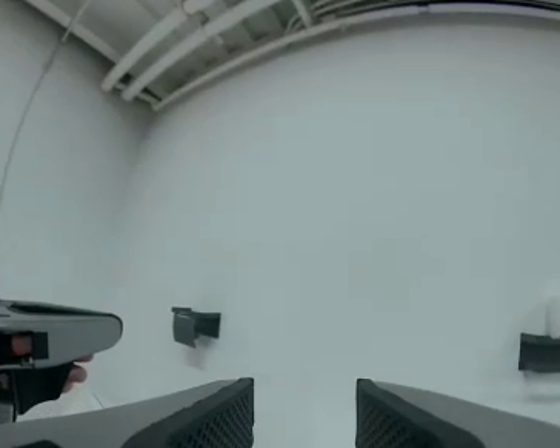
Work out whether the point at (119, 233) or the point at (459, 183) is the more distant one.
The point at (119, 233).

From where the camera stands, is the point at (114, 293) or the point at (373, 362) closer?
The point at (373, 362).

Need the closer of the point at (350, 156) and the point at (163, 119) to the camera.
The point at (350, 156).

distance from camera to the point at (131, 145)?
1.66 metres.

Between the point at (119, 233) and the point at (459, 183), what's the distance?
1.86 metres.

